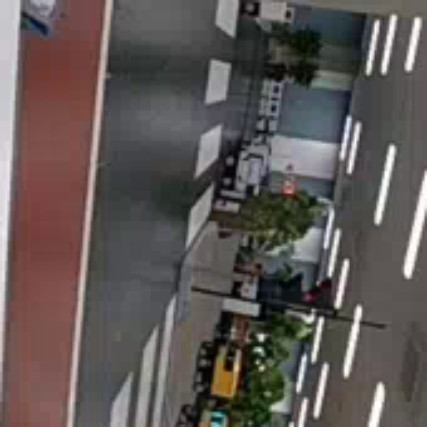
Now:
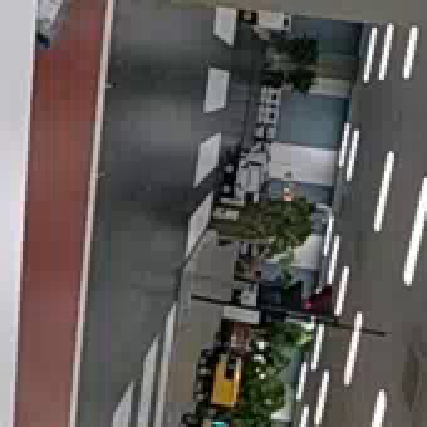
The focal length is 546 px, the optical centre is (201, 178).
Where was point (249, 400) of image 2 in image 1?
[249, 392]
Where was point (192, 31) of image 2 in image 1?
[192, 21]
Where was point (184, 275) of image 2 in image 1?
[184, 266]
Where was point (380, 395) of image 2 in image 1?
[379, 387]
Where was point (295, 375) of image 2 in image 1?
[294, 367]
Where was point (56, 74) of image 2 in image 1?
[55, 62]
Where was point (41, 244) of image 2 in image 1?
[40, 234]
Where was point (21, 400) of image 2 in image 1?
[19, 389]
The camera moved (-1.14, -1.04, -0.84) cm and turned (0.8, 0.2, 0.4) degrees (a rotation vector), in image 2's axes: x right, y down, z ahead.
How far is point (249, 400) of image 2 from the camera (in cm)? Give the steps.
Same point in image 1: (249, 392)
Lens distortion: small
Corrected for the turn = (249, 392) rotated by (-0.8, -0.2, -0.4) degrees = (249, 400)
Parallax in x = 249 − 249 = 0 px, too small to triangulate
Estimated depth ≈ 983.4 cm
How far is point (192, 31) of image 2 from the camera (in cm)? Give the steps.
Same point in image 1: (192, 21)
Lens distortion: small
Corrected for the turn = (192, 21) rotated by (-0.8, -0.2, -0.4) degrees = (189, 29)
Parallax in x = 189 − 192 = -3 px, too small to triangulate
Estimated depth ≈ 519.8 cm
